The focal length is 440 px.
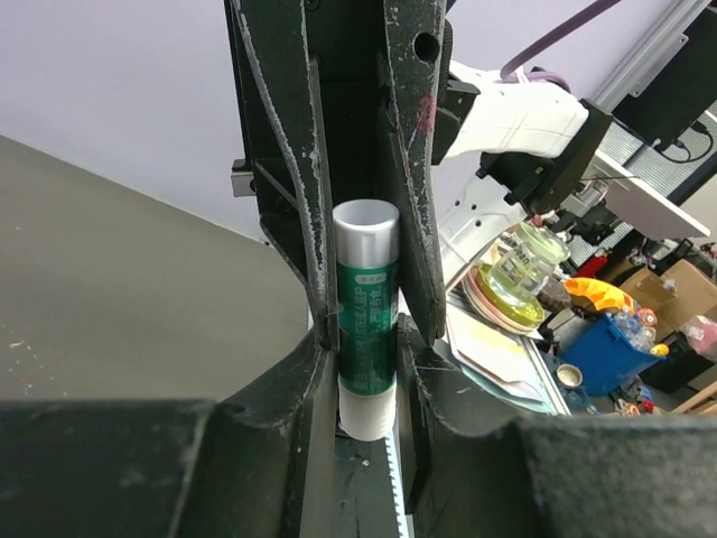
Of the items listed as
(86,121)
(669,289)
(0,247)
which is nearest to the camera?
(0,247)

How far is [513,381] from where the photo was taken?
0.817m

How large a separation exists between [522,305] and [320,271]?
96.9cm

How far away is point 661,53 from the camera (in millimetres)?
677

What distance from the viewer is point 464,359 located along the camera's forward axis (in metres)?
0.800

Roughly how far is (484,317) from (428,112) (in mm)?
911

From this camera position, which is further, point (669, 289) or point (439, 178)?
point (669, 289)

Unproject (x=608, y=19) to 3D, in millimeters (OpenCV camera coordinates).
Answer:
(373, -381, 659)

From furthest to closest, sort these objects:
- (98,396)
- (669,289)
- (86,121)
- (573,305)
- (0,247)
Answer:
(669,289)
(573,305)
(86,121)
(0,247)
(98,396)

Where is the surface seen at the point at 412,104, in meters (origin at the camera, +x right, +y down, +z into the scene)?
(0.013, -0.045, 0.120)

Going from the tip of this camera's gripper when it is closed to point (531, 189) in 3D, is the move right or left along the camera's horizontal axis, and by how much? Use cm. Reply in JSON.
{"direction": "right", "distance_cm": 17.5}

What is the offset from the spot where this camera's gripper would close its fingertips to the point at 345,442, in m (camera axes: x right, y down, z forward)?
(-0.024, 0.194, 0.390)

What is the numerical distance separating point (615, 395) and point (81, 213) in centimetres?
329.6

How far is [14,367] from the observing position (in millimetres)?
403

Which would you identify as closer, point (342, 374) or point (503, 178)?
point (342, 374)

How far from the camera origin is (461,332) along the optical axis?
2.862 feet

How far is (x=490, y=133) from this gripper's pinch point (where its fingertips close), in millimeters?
250

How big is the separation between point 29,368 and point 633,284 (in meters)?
3.989

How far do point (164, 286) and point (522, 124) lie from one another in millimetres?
469

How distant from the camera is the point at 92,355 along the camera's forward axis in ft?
1.478

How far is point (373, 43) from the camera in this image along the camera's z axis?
0.145 metres

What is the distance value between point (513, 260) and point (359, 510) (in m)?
0.690

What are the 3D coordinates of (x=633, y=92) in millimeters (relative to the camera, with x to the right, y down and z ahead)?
(479, -315, 769)

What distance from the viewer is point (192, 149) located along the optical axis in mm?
707

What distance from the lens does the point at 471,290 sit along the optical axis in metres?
0.999

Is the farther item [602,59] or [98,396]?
[602,59]

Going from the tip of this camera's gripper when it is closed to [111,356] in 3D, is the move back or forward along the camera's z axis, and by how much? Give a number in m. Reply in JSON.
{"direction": "forward", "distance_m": 0.313}
